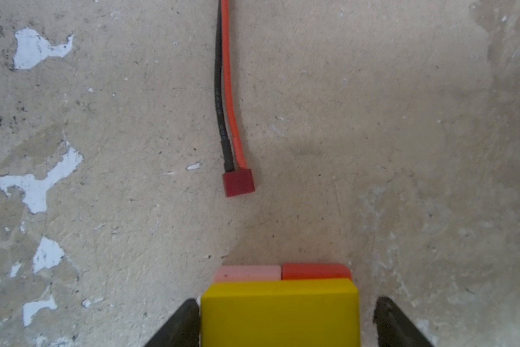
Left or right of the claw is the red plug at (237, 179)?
left

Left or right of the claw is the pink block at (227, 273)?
left

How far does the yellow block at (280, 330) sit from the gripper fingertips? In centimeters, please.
0.5 centimeters

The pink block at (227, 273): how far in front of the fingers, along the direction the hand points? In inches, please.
0.9 inches

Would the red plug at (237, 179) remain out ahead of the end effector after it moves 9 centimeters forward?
no

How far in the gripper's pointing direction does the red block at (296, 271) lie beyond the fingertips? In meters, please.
0.019 meters

